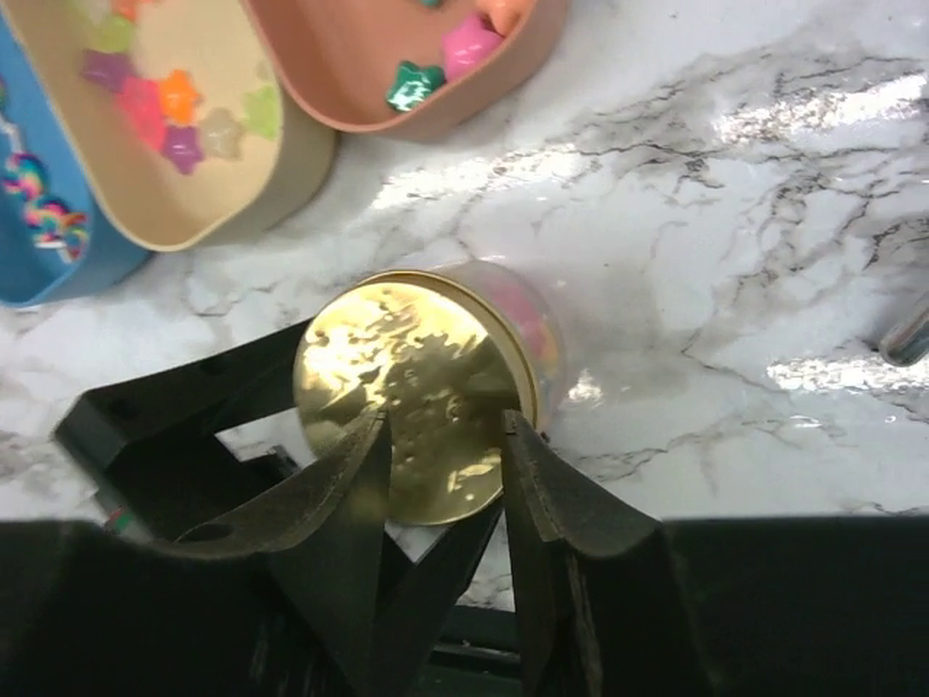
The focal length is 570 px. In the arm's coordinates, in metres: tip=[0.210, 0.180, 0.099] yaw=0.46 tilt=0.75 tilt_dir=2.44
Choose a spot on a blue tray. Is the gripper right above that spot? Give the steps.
Blue tray: pixel (37, 276)
Where the gripper would land: (476, 401)
Error right in the image ~ -0.259 m
Error up in the image ~ 0.031 m
Image right, in the arm's axes = (cos(yaw), sin(yaw)) = (cos(0.46), sin(0.46)) = (0.896, 0.444)
Image up, in the arm's axes = (-sin(yaw), cos(yaw)) = (-0.444, 0.896)
Move = error right * image right + error up * image up = -0.259 * (0.896, 0.444) + 0.031 * (-0.444, 0.896) = (-0.246, -0.087) m
New position = tip + move = (0.210, 0.180) + (-0.246, -0.087) = (-0.036, 0.093) m
Distance to move = sqrt((-0.246)**2 + (-0.087)**2) = 0.261 m
Lined up (within 0.02 m)? 0.261 >= 0.02, so no
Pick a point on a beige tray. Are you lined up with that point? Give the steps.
Beige tray: pixel (163, 209)
Where the gripper would land: (476, 401)
Error right in the image ~ -0.164 m
Error up in the image ~ 0.062 m
Image right, in the arm's axes = (cos(yaw), sin(yaw)) = (cos(0.46), sin(0.46)) = (0.896, 0.444)
Image up, in the arm's axes = (-sin(yaw), cos(yaw)) = (-0.444, 0.896)
Move = error right * image right + error up * image up = -0.164 * (0.896, 0.444) + 0.062 * (-0.444, 0.896) = (-0.174, -0.017) m
New position = tip + move = (0.210, 0.180) + (-0.174, -0.017) = (0.036, 0.163) m
Distance to move = sqrt((-0.174)**2 + (-0.017)**2) = 0.175 m
Lined up (within 0.02 m)? 0.175 >= 0.02, so no
